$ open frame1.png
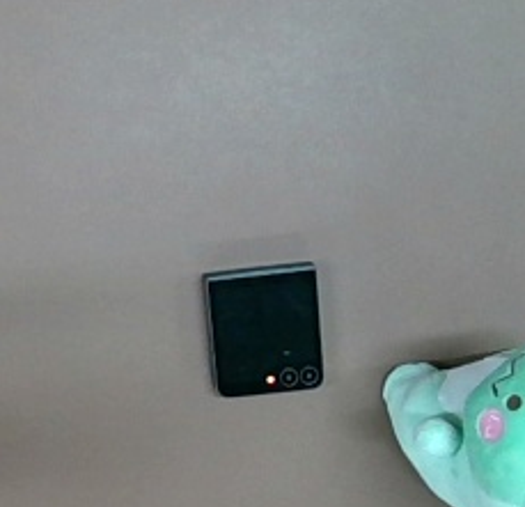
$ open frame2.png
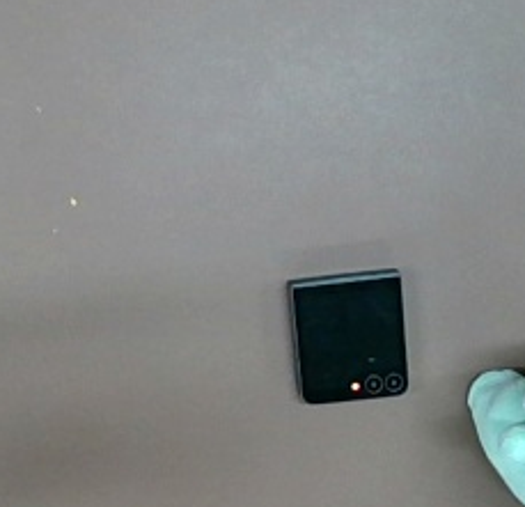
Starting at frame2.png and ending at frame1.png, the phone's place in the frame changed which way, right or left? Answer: left
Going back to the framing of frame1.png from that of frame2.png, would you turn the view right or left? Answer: right
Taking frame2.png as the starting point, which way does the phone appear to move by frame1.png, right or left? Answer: left
